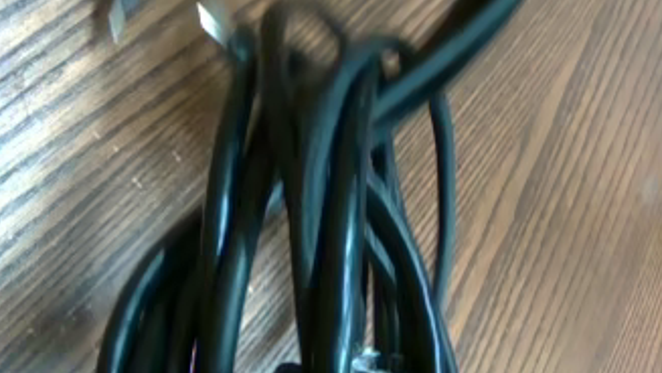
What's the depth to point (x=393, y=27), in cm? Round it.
22 cm.
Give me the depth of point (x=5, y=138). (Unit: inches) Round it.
6 in.
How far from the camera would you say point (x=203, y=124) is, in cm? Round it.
18 cm.
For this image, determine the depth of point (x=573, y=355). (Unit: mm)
292 mm.
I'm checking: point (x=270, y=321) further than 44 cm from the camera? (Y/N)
N.
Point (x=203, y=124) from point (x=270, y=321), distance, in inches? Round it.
2 in.
